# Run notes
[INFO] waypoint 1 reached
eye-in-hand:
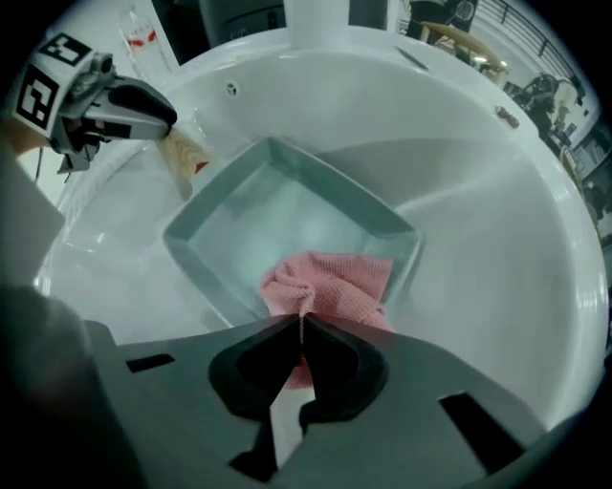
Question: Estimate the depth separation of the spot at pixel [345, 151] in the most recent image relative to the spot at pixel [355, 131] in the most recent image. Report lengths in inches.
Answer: ~0.8 in

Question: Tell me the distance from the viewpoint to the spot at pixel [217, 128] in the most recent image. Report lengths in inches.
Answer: ~6.7 in

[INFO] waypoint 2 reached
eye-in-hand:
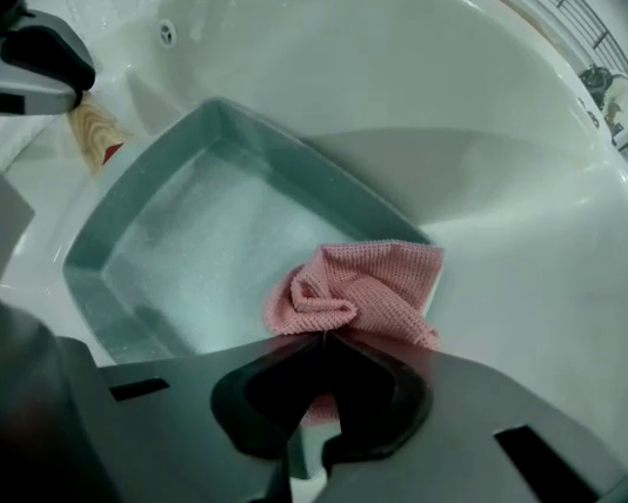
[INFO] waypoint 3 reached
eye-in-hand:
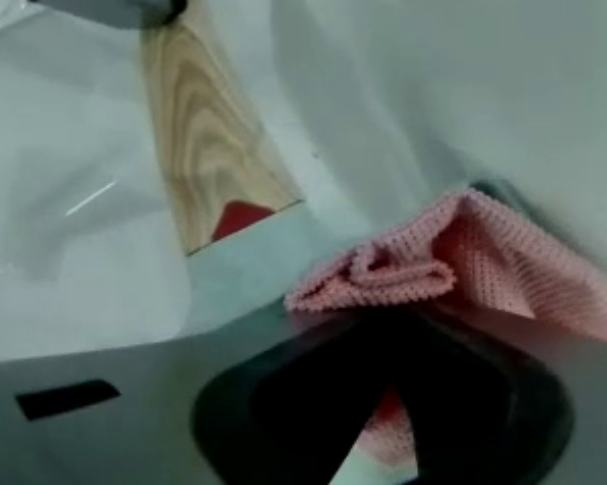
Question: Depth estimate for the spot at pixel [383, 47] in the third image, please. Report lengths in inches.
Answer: ~4.2 in

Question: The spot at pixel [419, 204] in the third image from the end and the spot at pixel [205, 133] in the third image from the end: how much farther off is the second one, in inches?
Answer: ~1.9 in

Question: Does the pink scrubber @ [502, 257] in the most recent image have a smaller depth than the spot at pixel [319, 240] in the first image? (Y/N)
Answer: Y

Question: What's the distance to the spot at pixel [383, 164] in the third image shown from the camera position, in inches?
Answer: ~5.8 in

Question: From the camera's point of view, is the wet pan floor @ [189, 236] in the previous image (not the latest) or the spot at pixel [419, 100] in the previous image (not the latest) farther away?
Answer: The wet pan floor @ [189, 236] in the previous image (not the latest)

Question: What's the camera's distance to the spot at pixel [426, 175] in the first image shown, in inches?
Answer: ~3.9 in

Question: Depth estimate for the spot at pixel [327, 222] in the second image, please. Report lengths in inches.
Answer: ~5.1 in

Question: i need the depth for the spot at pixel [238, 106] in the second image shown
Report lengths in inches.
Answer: ~3.9 in

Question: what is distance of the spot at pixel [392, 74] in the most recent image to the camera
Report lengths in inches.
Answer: ~4.5 in

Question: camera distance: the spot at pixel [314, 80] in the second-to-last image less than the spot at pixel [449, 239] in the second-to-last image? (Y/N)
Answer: Y

